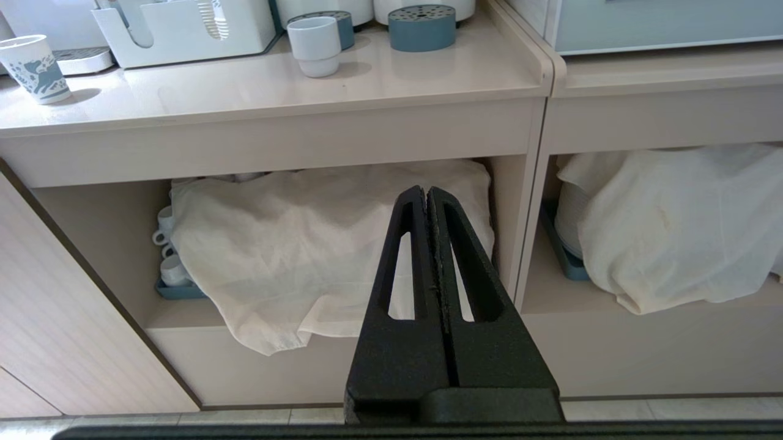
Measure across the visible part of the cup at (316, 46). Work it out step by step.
Physical size ~ 7.2 cm
Edge pixels: (292, 51), (340, 43)
Size in the image = sqrt((340 - 292)**2 + (51 - 43)**2) = 49 px
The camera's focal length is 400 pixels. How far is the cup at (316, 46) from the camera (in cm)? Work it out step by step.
Depth = focal length * physical size / size in the image = 400 * 7.2 / 49 = 58.8 cm
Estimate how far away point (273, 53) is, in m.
0.745
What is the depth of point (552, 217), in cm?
100.6
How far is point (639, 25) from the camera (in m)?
0.543
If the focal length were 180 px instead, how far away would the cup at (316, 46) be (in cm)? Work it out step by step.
Depth = focal length * physical size / size in the image = 180 * 7.2 / 49 = 26.4 cm
